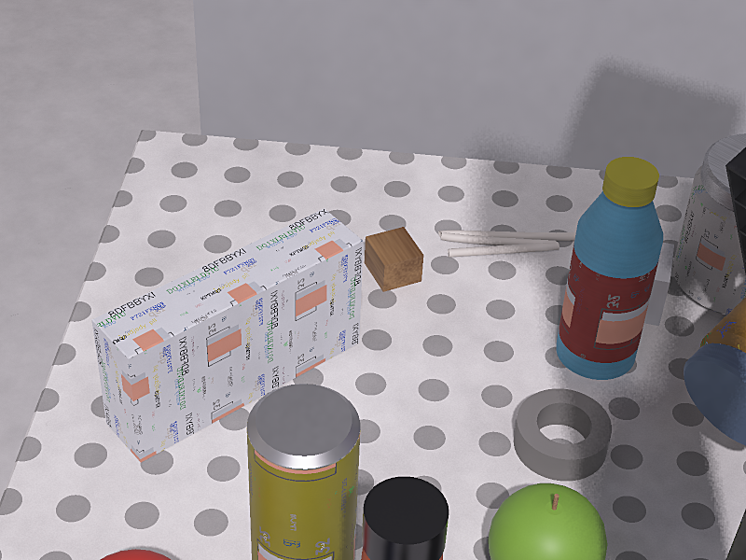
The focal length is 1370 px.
### does pixel 697,370 sit closer to the lens than the block at pixel 393,259 does
Reply YES or NO.
YES

### Could you work out the distance between the block at pixel 393,259 and the bottle at pixel 612,273? Measure in mm. Roughly is fine.
Somewhere around 160 millimetres.

### How far away does the bottle at pixel 612,273 sit from the point where this was shot? Measure in mm. Roughly is fine.
Around 790 millimetres.

